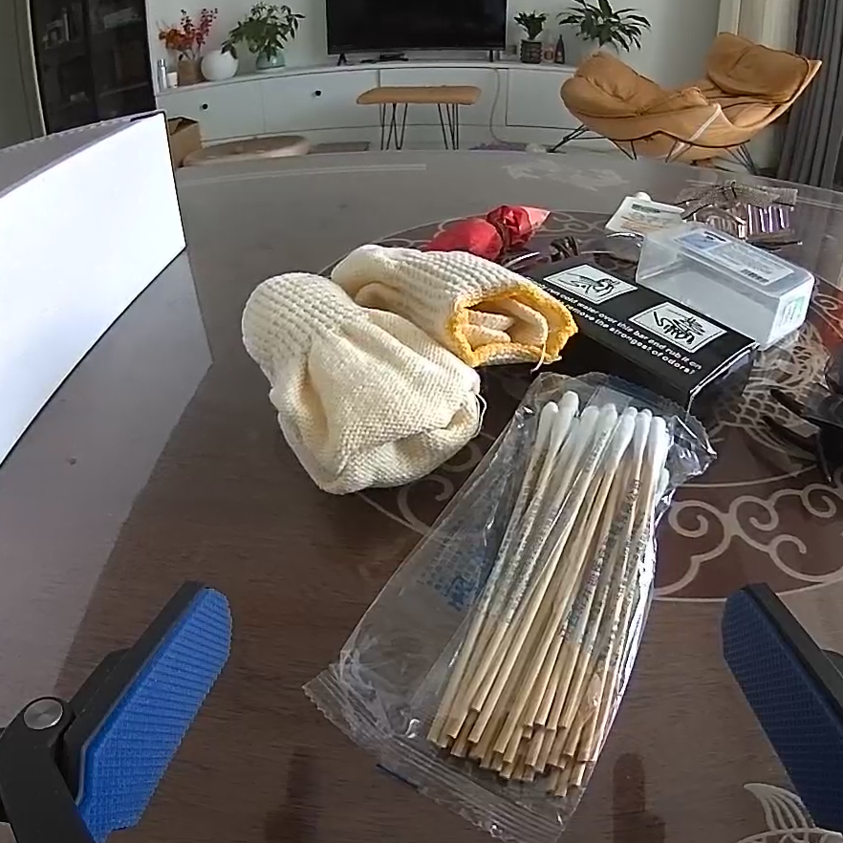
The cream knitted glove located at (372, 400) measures fifty-five millimetres across.
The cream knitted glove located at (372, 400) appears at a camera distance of one hundred seventy-one millimetres.
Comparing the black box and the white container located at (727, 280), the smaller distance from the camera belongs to the black box.
